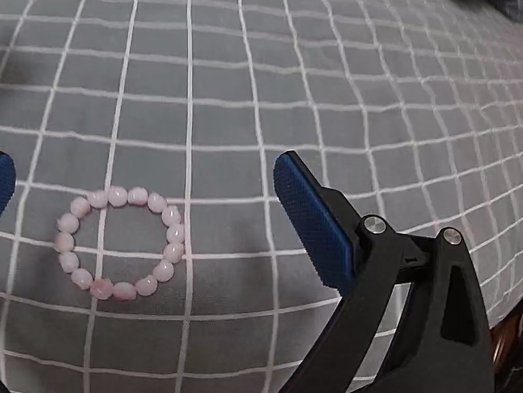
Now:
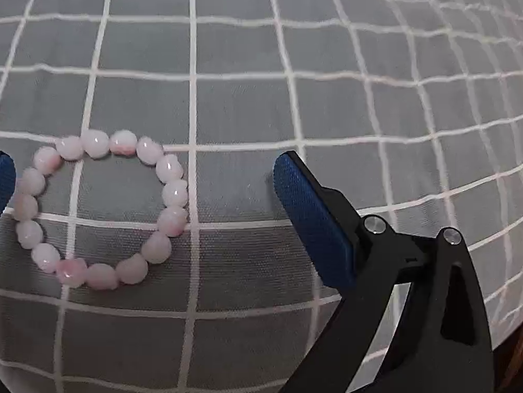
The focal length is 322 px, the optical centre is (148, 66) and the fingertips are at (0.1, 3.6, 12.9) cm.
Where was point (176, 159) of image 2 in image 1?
[176, 209]
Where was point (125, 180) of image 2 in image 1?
[138, 223]
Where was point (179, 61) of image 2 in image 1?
[179, 135]
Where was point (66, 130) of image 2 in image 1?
[94, 186]
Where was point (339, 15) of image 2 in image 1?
[306, 96]
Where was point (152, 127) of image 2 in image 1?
[159, 185]
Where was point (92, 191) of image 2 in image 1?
[114, 231]
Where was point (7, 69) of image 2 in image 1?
[41, 133]
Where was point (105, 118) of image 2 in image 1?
[123, 178]
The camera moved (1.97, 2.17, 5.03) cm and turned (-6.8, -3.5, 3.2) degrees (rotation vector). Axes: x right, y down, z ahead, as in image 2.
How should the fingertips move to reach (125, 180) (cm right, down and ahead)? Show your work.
In image 1: (138, 223)
Lens distortion: significant, but it mostly cancels in the depth
With the camera's turn undone = (138, 223) rotated by (6.8, 3.5, -3.2) degrees = (165, 178)
Parallax in x = 165 - 125 = 40 px
Pixels from centre = 165 - 148 = 17 px
Depth = (focal length × move right - pixels from centre × move ahead) / parallax = (322 × 1.97 - 17 × 5.03) / 40 = (634.34 - 85.51) / 40 = 548.83 / 40 = 13.7 cm
Right of the camera ≈ -1.0 cm
Down from the camera ≈ 5.1 cm
From the fingertips = (right, down, depth) - fingertips = (-1.0, 5.1, 13.7) - (0.1, 3.6, 12.9) = (-1.1, 1.5, 0.8) cm
Would closing now pinch that exact spot? maybe
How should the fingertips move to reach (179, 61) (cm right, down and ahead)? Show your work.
In image 1: (179, 135)
Lens distortion: small
With the camera's turn undone = (179, 135) rotated by (6.8, 3.5, -3.2) degrees = (201, 94)
Parallax in y = 94 - 61 = 33 px
Pixels from centre = 94 - 66 = 28 px
Depth = (focal length × move down - pixels from centre × move ahead) / parallax = (322 × 2.17 - 28 × 5.03) / 33 = (698.74 - 140.84) / 33 = 557.9 / 33 = 16.9 cm
Right of the camera = (x - centre x) × depth / focal length = (179 - 148) × 16.9 / 322 = 1.6 cm
Down from the camera = (y - centre y) × depth / focal length = (61 - 66) × 16.9 / 322 = -0.3 cm
From the fingertips = (right, down, depth) - fingertips = (1.6, -0.3, 16.9) - (0.1, 3.6, 12.9) = (1.5, -3.9, 4.0) cm
Would closing now pinch that exact spot? no
